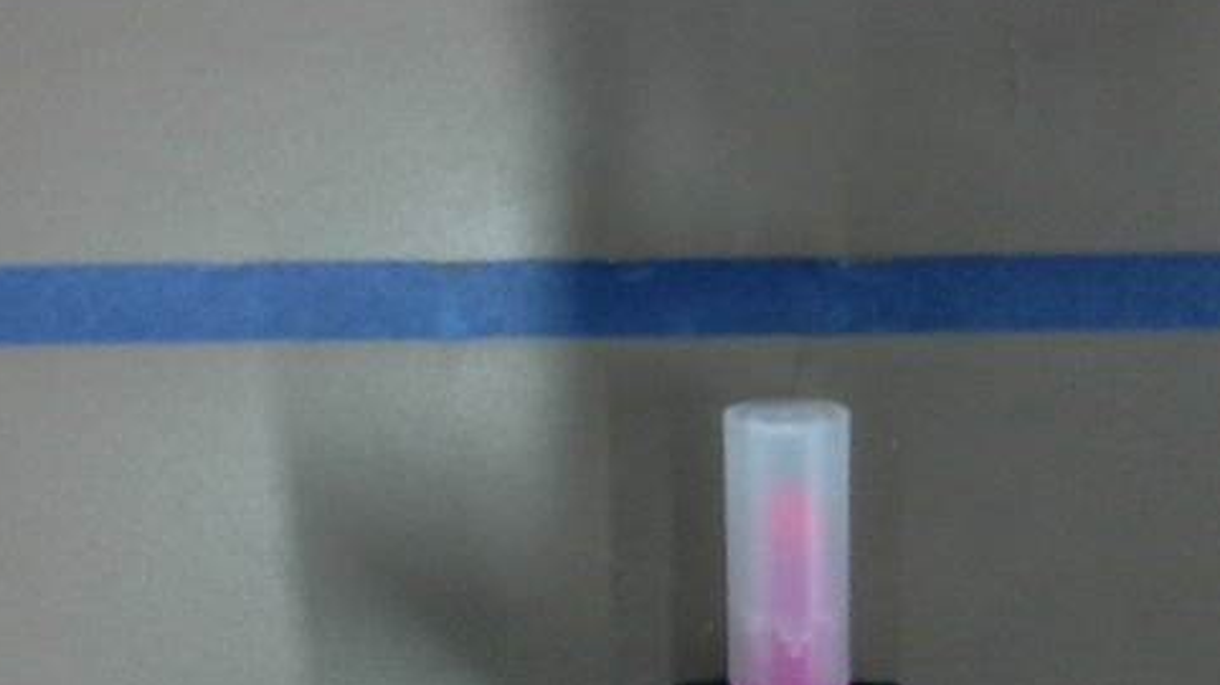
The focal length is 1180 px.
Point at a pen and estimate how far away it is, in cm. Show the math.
Location: (782, 445)
Edges: (729, 671), (848, 671)
Apparent size = 848 − 729 = 119 px
Real size ≈ 1.5 cm
Depth = focal length × real size ÷ apparent size = 1180 × 1.5 ÷ 119 = 14.9 cm
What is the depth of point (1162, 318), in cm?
15.5
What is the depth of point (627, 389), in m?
0.153
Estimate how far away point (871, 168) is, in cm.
15.0
